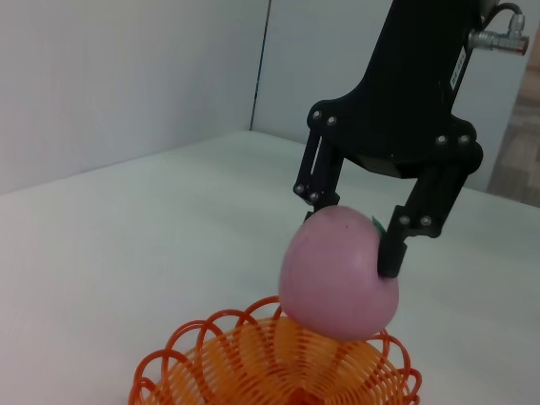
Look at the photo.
Which is the closer of the two, the spot at pixel (280,171) or the pink peach at (337,275)?
The pink peach at (337,275)
farther from camera: the spot at pixel (335,129) than the spot at pixel (396,372)?
No
Does the camera see the spot at pixel (405,61) from a shorter distance than the spot at pixel (303,28)?
Yes
Of the two, the spot at pixel (122,328) and the spot at pixel (234,199), which one is farther back?
The spot at pixel (234,199)
How much distance lies between the pink peach at (337,275) and the spot at pixel (280,171), point to point?
486 mm
What's the straight distance from the spot at pixel (335,129) over to the spot at pixel (234,199)?
354 mm
